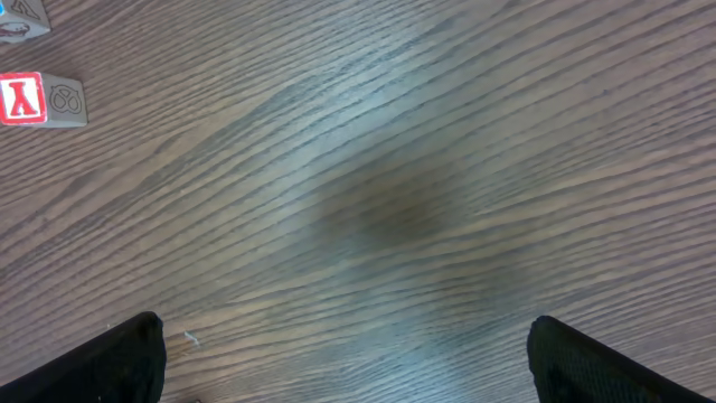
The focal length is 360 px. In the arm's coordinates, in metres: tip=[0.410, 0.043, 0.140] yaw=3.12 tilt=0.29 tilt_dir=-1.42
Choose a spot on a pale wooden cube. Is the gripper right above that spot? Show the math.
Pale wooden cube: at (43, 96)
Going straight down, the gripper lands at: (367, 221)
Gap right in the image ≈ -0.195 m
Gap up in the image ≈ 0.077 m
Image right, in the arm's axes = (cos(yaw), sin(yaw)) = (cos(3.12), sin(3.12)) = (-1.000, 0.022)
Image up, in the arm's axes = (-sin(yaw), cos(yaw)) = (-0.022, -1.000)
Move = gap right × image right + gap up × image up = -0.195 × (-1.000, 0.022) + 0.077 × (-0.022, -1.000) = (0.193, -0.081) m
New position = tip + move = (0.410, 0.043) + (0.193, -0.081) = (0.603, -0.038) m
Length of the move = √(0.193² + (-0.081)²) = 0.209 m
Lined up (within 0.02 m)? 0.209 ≥ 0.02, so no
